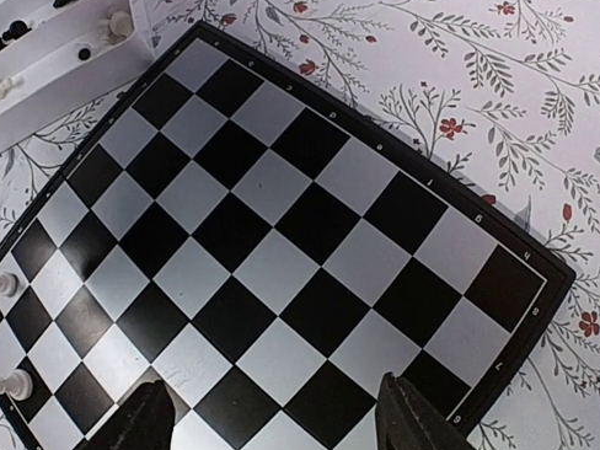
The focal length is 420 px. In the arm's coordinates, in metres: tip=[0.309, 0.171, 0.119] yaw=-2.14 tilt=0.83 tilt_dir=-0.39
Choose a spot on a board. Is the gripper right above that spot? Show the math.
Board: pixel (241, 245)
Spot straight below the gripper: (312, 373)
Offset right in the image ≈ -0.033 m
Offset up in the image ≈ 0.065 m
Image right, in the arm's axes = (cos(yaw), sin(yaw)) = (cos(-2.14), sin(-2.14)) = (-0.539, -0.842)
Image up, in the arm's axes = (-sin(yaw), cos(yaw)) = (0.842, -0.539)
Move = offset right · image right + offset up · image up = -0.033 · (-0.539, -0.842) + 0.065 · (0.842, -0.539) = (0.073, -0.007) m
Target = tip + move = (0.309, 0.171) + (0.073, -0.007) = (0.382, 0.164) m
Distance to move = √(0.073² + (-0.007)²) = 0.073 m
Lined up (within 0.02 m)? 0.073 ≥ 0.02, so no
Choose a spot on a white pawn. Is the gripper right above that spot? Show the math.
White pawn: pixel (16, 385)
Spot straight below the gripper: (312, 373)
Offset right in the image ≈ -0.170 m
Offset up in the image ≈ -0.018 m
Image right, in the arm's axes = (cos(yaw), sin(yaw)) = (cos(-2.14), sin(-2.14)) = (-0.539, -0.842)
Image up, in the arm's axes = (-sin(yaw), cos(yaw)) = (0.842, -0.539)
Move = offset right · image right + offset up · image up = -0.170 · (-0.539, -0.842) + (-0.018) · (0.842, -0.539) = (0.076, 0.153) m
Target = tip + move = (0.309, 0.171) + (0.076, 0.153) = (0.385, 0.324) m
Distance to move = √(0.076² + 0.153²) = 0.171 m
Lined up (within 0.02 m)? 0.171 ≥ 0.02, so no
